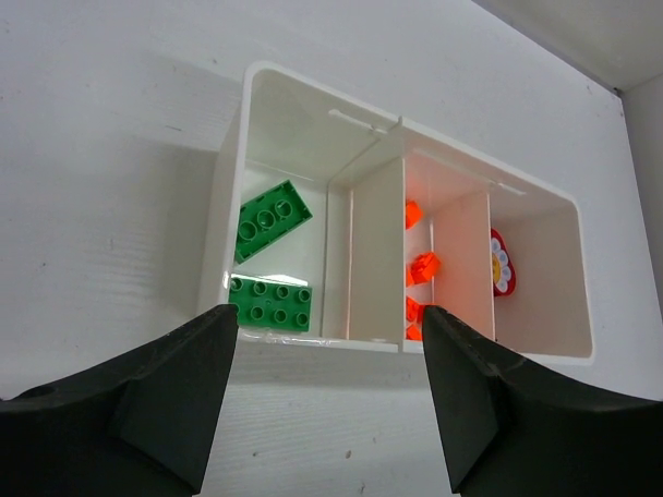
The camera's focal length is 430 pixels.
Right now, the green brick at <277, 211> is 157 mm from the gripper tips.
